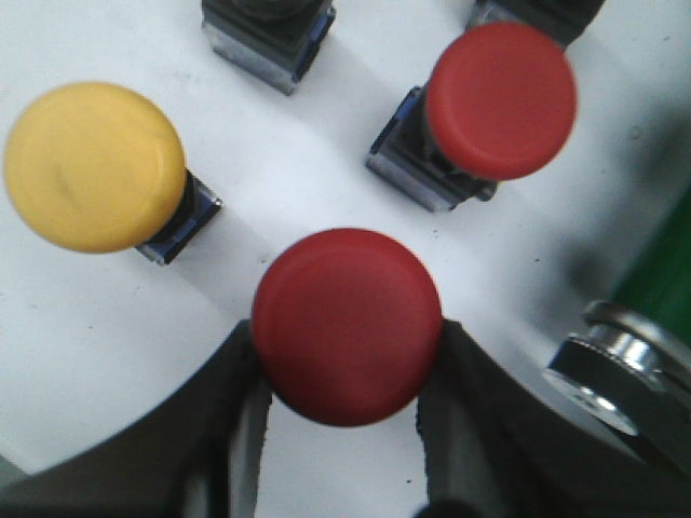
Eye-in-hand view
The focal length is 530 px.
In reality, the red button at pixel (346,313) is 0.040 m wide.
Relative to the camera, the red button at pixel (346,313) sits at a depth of 0.110 m.
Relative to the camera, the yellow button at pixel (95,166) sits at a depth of 0.117 m.
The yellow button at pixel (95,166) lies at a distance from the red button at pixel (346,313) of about 0.064 m.
